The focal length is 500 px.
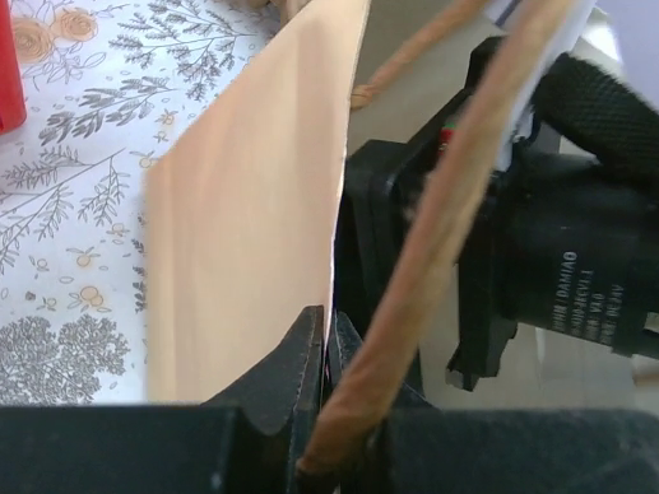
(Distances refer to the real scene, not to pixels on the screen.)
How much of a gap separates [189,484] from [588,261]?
12.8 centimetres

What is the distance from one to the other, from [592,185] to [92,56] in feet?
1.276

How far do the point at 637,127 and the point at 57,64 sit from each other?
15.85 inches

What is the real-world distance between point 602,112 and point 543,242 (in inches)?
1.44

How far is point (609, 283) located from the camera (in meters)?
0.132

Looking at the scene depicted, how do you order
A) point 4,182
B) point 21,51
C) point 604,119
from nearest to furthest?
point 604,119
point 4,182
point 21,51

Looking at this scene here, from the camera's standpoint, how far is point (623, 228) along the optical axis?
130 mm

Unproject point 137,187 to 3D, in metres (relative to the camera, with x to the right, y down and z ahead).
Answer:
(-0.147, -0.045, 0.384)

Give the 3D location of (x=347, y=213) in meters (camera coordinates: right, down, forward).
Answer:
(0.005, -0.009, 0.132)

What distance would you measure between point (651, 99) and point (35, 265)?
62.6 cm

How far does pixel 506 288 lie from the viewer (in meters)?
0.149

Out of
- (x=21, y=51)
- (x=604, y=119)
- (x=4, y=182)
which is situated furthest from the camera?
(x=21, y=51)

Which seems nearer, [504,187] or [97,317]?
[504,187]

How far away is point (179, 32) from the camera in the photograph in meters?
0.426

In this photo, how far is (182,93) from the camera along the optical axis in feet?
1.360

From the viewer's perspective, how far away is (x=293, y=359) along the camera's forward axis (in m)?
0.102

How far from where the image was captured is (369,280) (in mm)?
136

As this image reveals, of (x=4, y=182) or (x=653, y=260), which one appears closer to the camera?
(x=653, y=260)

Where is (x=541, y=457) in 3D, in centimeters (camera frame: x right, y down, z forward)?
(1.4, 1.3, 3.1)

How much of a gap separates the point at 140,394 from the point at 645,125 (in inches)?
13.36

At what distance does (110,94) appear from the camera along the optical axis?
0.393 metres

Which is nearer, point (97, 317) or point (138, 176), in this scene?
point (97, 317)

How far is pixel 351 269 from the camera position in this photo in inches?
5.85
